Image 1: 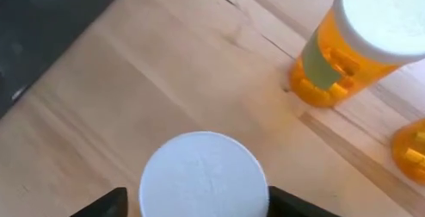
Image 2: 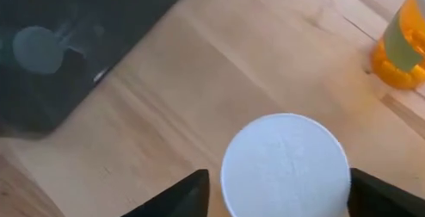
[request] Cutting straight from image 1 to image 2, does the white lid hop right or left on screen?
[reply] right
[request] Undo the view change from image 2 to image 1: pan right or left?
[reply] left
